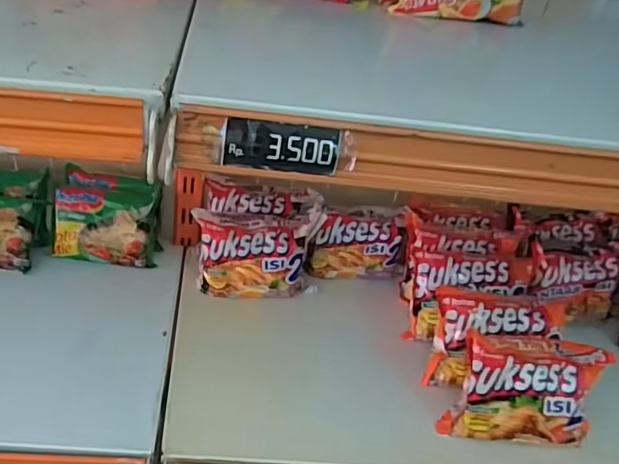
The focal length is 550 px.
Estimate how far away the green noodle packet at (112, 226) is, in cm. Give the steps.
Edges: (54, 226), (156, 226)
Real size ≈ 13.6 cm
Size in the image = 156 − 54 = 102 px
Depth = focal length × real size ÷ size in the image = 550 × 13.6 ÷ 102 = 73.3 cm
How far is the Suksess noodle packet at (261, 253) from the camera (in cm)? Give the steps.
Edges: (195, 221), (317, 221)
Real size ≈ 15.4 cm
Size in the image = 317 − 195 = 122 px
Depth = focal length × real size ÷ size in the image = 550 × 15.4 ÷ 122 = 69.4 cm
